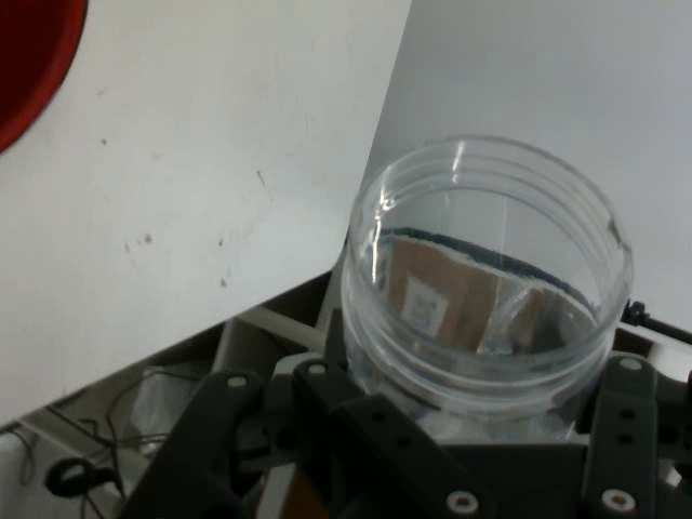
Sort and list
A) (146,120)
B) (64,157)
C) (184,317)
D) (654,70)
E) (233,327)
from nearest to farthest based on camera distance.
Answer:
(64,157)
(146,120)
(184,317)
(654,70)
(233,327)

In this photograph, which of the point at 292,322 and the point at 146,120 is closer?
the point at 146,120

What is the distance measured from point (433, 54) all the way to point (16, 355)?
85.4 cm

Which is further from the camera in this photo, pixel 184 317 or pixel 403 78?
pixel 403 78

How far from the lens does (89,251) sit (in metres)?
0.407

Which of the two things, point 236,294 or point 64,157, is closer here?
point 64,157

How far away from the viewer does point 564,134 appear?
3.286 ft

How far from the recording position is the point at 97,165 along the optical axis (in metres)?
0.387

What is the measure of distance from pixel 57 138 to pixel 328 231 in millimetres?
415

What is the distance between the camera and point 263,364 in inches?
56.56

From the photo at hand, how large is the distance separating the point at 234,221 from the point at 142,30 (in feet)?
0.649

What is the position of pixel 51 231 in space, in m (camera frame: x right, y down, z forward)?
(-0.167, -0.015, 0.373)

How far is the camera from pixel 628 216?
99.1 centimetres

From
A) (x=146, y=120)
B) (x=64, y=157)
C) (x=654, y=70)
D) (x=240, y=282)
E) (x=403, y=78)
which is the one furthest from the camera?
(x=403, y=78)

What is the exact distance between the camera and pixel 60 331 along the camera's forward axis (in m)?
0.410

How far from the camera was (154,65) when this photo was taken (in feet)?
1.312

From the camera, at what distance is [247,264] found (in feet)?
1.964

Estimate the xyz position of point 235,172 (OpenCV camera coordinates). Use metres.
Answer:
(-0.089, -0.069, 0.525)

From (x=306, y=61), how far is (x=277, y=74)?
0.151 feet

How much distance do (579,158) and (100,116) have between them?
802mm

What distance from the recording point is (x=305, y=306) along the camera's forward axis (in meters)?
1.389

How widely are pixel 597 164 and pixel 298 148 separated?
1.877ft

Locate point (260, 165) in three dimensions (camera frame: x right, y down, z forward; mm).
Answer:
(-74, -79, 556)
